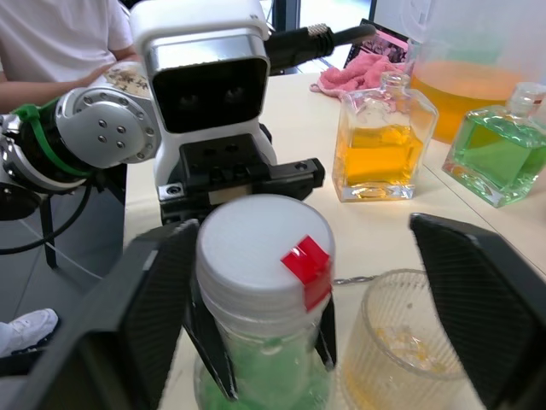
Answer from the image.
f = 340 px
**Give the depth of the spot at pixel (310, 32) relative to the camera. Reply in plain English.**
The camera is separated from the spot at pixel (310, 32) by 15.8 cm.

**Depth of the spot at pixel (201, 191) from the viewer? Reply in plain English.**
In this image, the depth of the spot at pixel (201, 191) is roughly 14.0 cm.

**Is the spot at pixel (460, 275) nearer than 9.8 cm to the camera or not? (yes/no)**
Yes

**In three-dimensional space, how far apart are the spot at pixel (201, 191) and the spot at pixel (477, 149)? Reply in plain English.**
A string stretched from the spot at pixel (201, 191) to the spot at pixel (477, 149) would measure 39.2 cm.

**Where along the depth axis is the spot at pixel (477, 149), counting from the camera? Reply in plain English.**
The spot at pixel (477, 149) has a depth from the camera of 40.6 cm.

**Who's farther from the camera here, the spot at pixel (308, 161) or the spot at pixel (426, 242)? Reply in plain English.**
Ranking the spot at pixel (308, 161) and the spot at pixel (426, 242) by depth, the farther comes out as the spot at pixel (308, 161).

